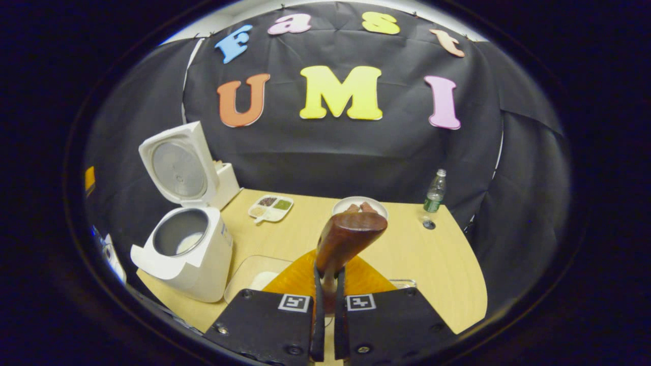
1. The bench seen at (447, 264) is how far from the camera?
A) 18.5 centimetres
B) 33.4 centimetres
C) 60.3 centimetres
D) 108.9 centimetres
B
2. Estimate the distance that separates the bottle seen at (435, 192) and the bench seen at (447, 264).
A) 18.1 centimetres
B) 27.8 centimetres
B
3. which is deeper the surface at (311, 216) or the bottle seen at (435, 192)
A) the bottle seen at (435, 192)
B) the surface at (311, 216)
B
